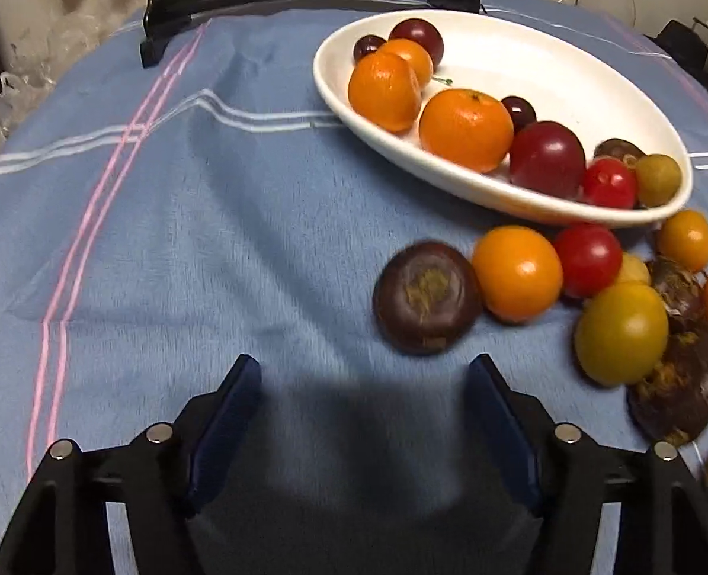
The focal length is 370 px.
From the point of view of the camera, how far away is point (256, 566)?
0.09 metres

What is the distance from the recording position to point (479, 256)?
4.81 inches

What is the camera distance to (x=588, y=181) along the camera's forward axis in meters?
0.14

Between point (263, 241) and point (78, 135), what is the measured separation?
0.20 m

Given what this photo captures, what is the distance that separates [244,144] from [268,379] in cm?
13.0

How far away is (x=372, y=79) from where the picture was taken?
0.504ft

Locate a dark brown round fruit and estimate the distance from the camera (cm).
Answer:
(427, 298), 11.3 cm

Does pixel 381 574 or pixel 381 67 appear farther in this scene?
pixel 381 67

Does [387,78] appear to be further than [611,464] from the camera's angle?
Yes

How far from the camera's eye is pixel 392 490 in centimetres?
10.1

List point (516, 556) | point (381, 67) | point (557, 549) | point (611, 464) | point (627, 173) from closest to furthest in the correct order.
point (557, 549), point (611, 464), point (516, 556), point (627, 173), point (381, 67)

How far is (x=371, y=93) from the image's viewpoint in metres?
0.16

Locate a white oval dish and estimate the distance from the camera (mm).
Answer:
[492, 192], 124 mm

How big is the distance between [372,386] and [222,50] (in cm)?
28.6

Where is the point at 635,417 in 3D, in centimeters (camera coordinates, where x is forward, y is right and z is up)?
(10.7, 11.2, -5.4)

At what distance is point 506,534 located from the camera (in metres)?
0.09

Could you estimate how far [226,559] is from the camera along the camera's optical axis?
0.286ft

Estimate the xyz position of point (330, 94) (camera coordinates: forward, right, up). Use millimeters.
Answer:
(157, -12, 92)

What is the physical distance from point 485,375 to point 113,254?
16.5 centimetres
